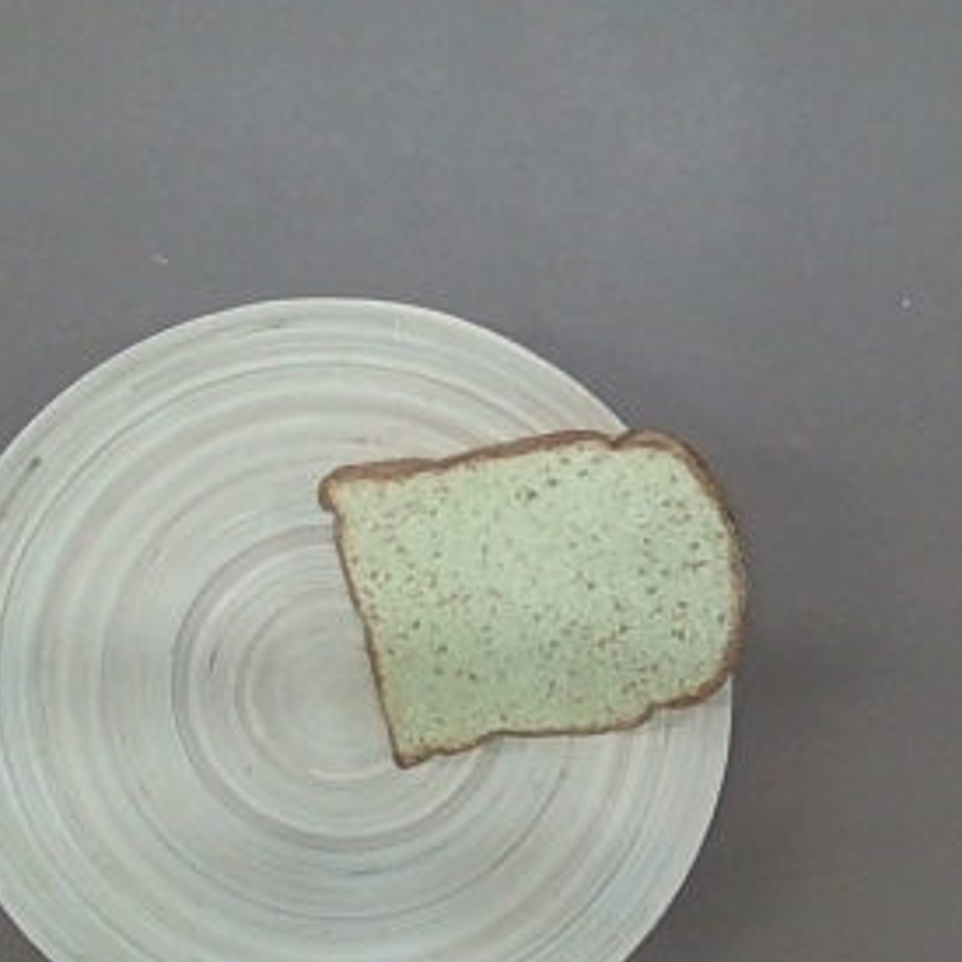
Given a maximum jaw aperture of 30 centimeters, is the bread narrow enough to be grasped between the jaws? Write 1 for yes and 0 for no.
Answer:
1
To place the plate at pixel (194, 823) at the bread, would a person move it down or up in the picture?
Answer:
up
Direction check: does moving the plate at pixel (194, 823) to the bread mean going left or right in the image?
Answer:
right
